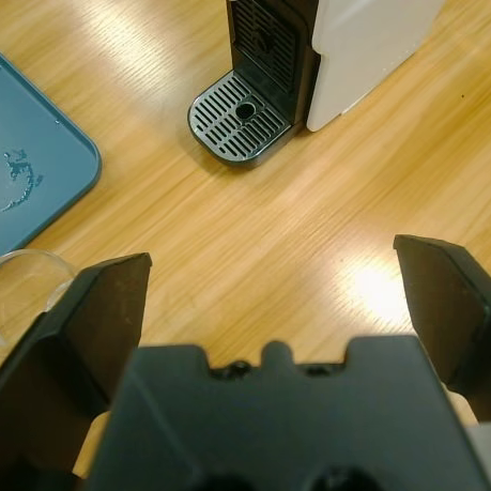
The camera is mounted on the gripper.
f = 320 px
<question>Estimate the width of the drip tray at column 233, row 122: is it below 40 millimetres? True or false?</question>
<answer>false</answer>
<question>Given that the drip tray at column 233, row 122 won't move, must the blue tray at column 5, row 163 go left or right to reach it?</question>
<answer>right</answer>
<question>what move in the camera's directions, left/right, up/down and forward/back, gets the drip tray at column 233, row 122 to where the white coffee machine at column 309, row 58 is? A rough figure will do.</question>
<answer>63 millimetres right, 14 millimetres up and 69 millimetres back</answer>
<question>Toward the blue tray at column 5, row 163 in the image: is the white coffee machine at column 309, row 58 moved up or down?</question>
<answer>down</answer>
